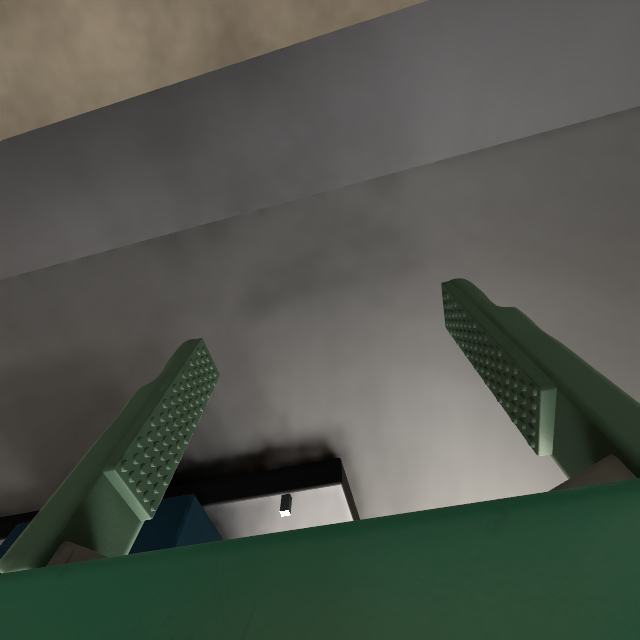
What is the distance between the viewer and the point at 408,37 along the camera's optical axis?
116 millimetres

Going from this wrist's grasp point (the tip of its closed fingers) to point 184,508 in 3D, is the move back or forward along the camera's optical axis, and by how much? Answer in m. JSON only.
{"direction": "forward", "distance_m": 0.070}

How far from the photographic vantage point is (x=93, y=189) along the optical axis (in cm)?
13.9

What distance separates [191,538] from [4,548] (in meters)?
0.133

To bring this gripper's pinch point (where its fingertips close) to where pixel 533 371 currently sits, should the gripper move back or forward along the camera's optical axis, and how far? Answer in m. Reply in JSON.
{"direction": "back", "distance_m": 0.068}

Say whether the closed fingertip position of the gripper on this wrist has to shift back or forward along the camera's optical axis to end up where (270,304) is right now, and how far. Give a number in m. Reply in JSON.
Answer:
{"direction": "forward", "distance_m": 0.043}

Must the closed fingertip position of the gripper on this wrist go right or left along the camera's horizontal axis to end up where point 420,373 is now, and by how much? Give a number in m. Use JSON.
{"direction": "right", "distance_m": 0.062}

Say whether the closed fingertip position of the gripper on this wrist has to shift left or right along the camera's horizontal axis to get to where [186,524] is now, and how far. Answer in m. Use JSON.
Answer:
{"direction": "left", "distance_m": 0.086}

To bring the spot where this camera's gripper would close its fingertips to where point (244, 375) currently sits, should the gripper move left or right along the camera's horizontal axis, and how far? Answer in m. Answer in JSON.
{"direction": "left", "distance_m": 0.049}

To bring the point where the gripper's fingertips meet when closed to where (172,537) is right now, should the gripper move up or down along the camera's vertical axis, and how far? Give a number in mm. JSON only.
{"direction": "down", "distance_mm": 126}

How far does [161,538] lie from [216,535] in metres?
0.051

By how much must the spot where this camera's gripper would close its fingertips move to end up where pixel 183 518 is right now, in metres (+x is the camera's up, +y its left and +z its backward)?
(-0.120, 0.088, -0.064)

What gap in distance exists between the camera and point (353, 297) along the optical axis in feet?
0.611

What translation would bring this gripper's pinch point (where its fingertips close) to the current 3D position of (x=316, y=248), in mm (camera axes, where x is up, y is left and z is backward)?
(43, 3, -28)

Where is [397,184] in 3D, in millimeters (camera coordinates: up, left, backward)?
(66, -38, -160)

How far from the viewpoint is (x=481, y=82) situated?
0.122m

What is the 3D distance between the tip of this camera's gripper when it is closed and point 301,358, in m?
0.062

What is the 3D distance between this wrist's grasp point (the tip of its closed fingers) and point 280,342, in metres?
0.059

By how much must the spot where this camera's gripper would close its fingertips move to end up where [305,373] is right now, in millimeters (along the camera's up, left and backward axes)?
(-28, 10, -63)

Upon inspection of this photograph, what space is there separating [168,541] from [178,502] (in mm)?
26
